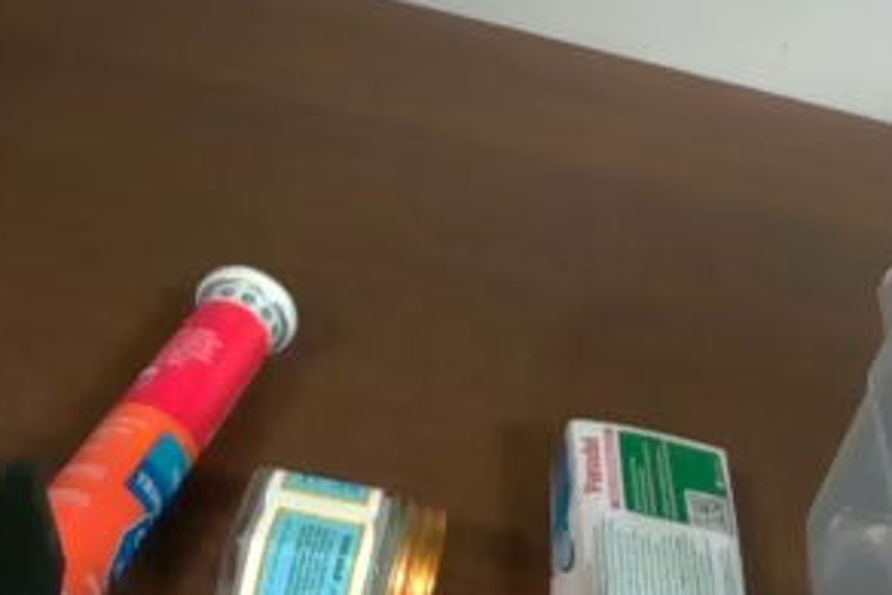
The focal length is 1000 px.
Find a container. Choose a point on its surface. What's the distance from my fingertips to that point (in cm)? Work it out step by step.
Where the fingertips would meet: at (536, 505), depth ≈ 9.5 cm
Container: at (337, 544), depth ≈ 23.9 cm
Ahead = object depth - fingertip depth = 23.9 - 9.5 = 14.4 cm
Right of the fingertips ≈ -5.0 cm
Down from the fingertips ≈ 6.1 cm
Distance = √(ahead² + right² + down²) = √(14.4² + (-5.0)² + 6.1²) = 16.4 cm
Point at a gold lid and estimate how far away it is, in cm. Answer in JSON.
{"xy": [416, 562], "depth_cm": 24.3}
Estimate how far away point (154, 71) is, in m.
0.479
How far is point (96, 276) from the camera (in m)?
0.351
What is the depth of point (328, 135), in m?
0.468
